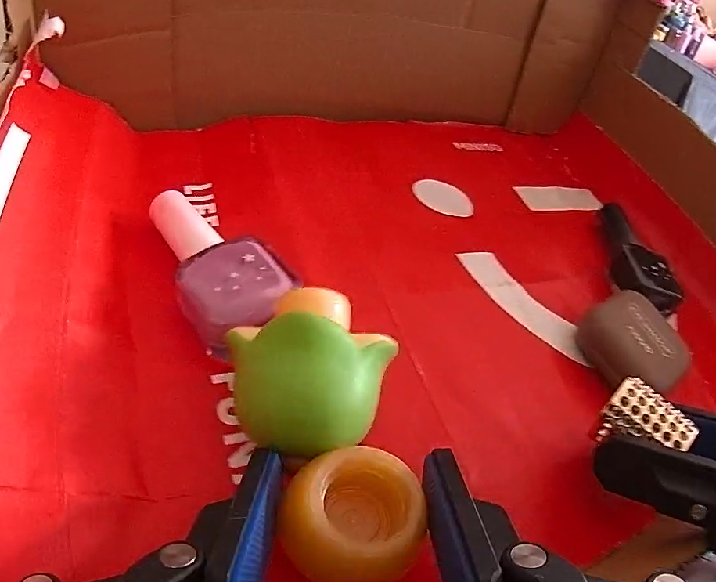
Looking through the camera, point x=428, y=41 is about 24.7 cm away.
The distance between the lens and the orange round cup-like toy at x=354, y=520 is 10.1 cm.
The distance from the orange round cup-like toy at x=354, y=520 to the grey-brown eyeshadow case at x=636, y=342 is 13.4 cm.
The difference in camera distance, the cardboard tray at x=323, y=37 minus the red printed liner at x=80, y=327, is 9.6 cm.
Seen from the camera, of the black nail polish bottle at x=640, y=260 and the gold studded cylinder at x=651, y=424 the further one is the black nail polish bottle.
